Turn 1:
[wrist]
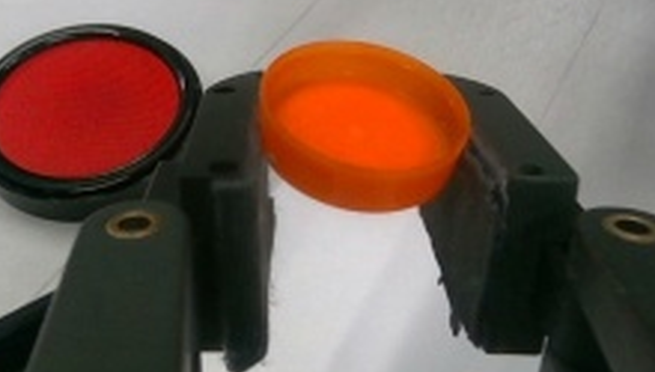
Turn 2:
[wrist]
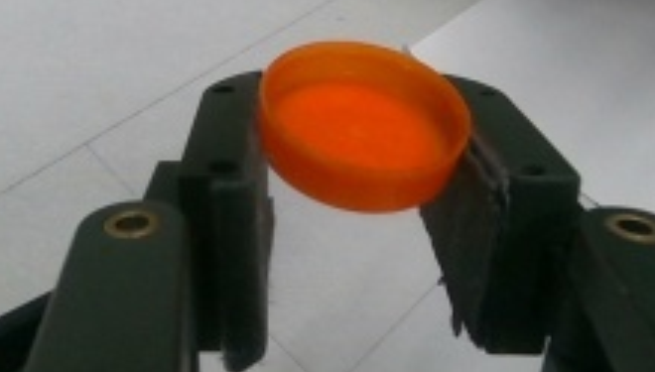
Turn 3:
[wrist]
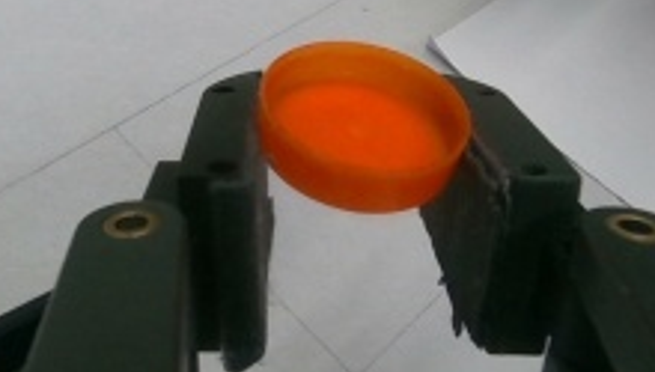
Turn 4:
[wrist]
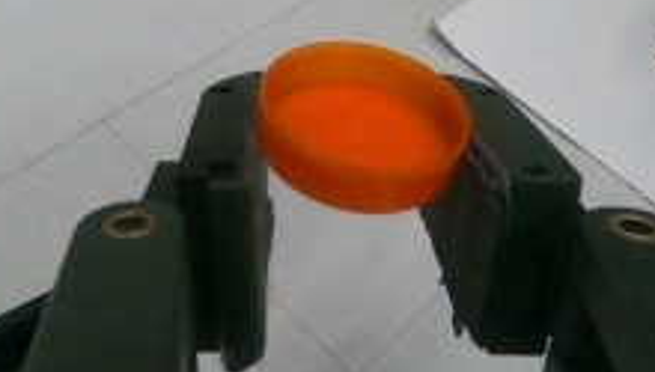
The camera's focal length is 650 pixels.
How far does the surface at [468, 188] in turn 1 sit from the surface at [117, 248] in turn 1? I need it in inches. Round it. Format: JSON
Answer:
{"answer_in": 2}
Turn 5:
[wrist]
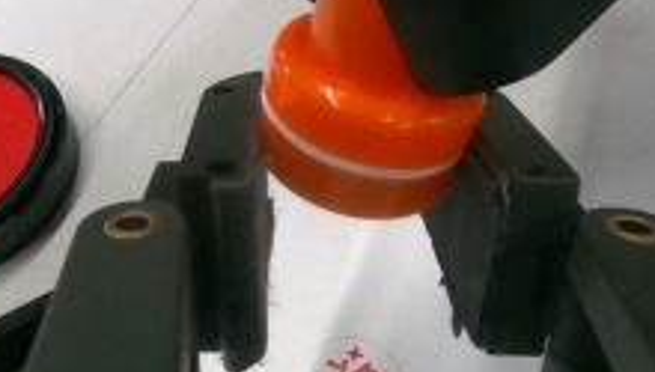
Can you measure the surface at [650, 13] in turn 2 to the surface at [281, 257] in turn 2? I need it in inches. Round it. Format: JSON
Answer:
{"answer_in": 7}
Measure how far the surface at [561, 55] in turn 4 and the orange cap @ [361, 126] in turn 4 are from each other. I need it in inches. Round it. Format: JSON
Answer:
{"answer_in": 6}
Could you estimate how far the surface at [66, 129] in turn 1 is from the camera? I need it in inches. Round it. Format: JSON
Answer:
{"answer_in": 7}
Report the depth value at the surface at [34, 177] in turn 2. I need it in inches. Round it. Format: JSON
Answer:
{"answer_in": 6}
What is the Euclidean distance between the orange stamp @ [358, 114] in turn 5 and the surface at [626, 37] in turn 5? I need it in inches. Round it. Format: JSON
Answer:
{"answer_in": 6}
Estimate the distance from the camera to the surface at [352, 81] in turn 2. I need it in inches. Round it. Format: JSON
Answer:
{"answer_in": 4}
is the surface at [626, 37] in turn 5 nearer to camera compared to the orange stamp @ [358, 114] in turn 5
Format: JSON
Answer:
{"answer": false}
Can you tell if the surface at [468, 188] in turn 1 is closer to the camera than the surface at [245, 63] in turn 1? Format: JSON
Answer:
{"answer": true}
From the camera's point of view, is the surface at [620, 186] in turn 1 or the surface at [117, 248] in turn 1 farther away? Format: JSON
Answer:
{"answer": "surface at [620, 186] in turn 1"}
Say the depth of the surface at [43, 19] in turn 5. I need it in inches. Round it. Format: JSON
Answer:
{"answer_in": 8}
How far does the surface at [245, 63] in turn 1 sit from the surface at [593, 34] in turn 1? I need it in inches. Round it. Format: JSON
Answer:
{"answer_in": 5}
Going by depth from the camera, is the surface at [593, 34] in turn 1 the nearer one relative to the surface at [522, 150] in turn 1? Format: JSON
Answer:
{"answer": false}
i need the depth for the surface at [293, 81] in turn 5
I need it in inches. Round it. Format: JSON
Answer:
{"answer_in": 3}
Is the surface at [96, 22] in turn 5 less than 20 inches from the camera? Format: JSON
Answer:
{"answer": true}
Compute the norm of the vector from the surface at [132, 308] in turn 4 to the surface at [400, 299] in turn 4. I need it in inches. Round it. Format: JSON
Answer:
{"answer_in": 4}
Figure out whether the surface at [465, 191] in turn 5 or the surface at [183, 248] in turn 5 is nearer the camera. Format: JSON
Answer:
{"answer": "surface at [183, 248] in turn 5"}
